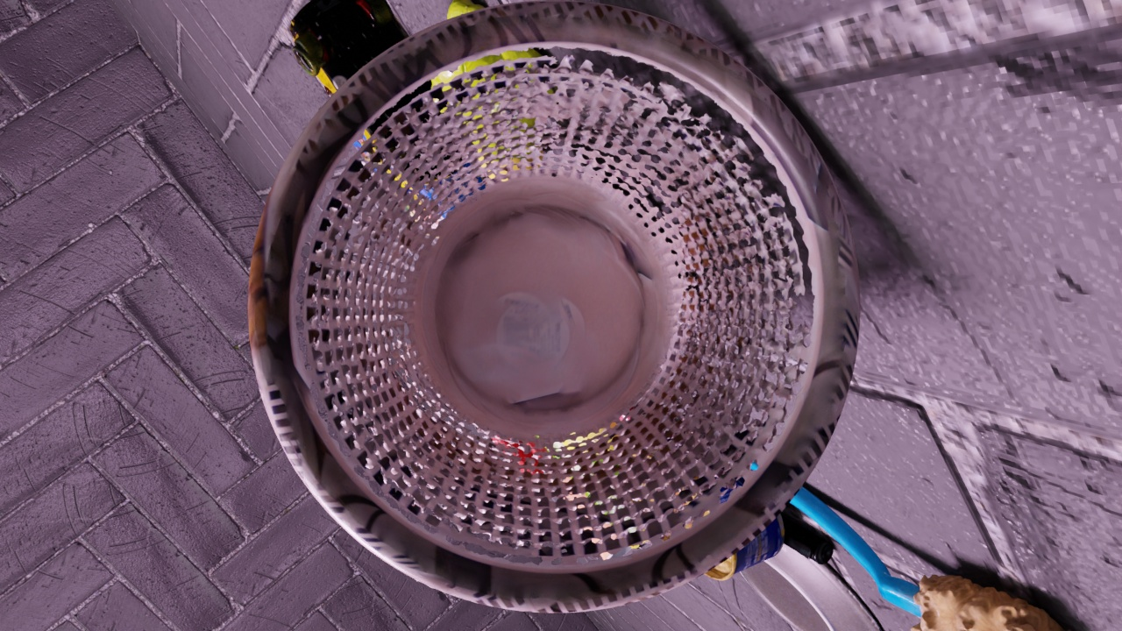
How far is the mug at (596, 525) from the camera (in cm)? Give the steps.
Edge pixels: (589, 491), (601, 560)
True size ≈ 8.7 cm
Size in the image = √((601 − 589)² + (560 − 491)²) = 70 px
Focal length ≈ 800 px
Depth = focal length × true size ÷ size in the image = 800 × 8.7 ÷ 70 = 99.4 cm
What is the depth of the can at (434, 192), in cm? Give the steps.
Edge pixels: (350, 170), (500, 170)
True size ≈ 12.2 cm
Size in the image = 500 − 350 = 150 px
Depth = focal length × true size ÷ size in the image = 800 × 12.2 ÷ 150 = 65.1 cm
